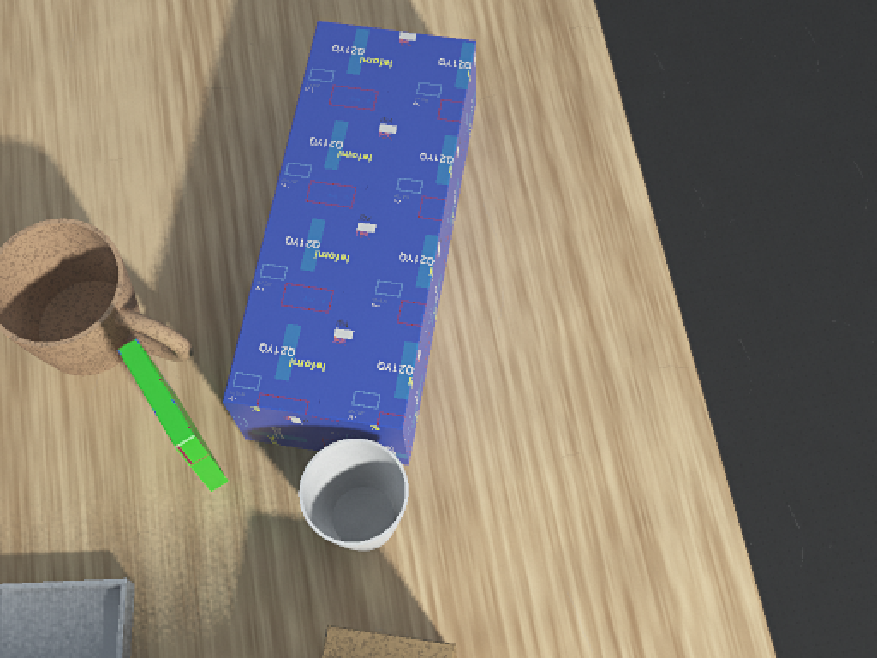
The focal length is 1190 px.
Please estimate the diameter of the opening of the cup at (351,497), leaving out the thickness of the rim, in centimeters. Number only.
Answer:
5.3
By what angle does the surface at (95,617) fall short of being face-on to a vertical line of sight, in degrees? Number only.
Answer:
0
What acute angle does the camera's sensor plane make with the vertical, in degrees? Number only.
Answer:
68
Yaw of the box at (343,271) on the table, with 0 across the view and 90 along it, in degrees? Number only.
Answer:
80
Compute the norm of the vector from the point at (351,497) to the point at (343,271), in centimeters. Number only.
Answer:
12.8
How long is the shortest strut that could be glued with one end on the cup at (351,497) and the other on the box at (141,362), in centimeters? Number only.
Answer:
5.3
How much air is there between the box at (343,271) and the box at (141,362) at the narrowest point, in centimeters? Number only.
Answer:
2.0
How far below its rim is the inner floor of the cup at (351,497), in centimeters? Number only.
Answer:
5.8
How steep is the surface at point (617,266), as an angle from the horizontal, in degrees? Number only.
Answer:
0
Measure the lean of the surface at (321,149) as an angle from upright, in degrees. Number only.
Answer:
90
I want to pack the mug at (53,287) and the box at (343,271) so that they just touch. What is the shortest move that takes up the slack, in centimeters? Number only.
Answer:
3.3
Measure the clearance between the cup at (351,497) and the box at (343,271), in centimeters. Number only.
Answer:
0.7
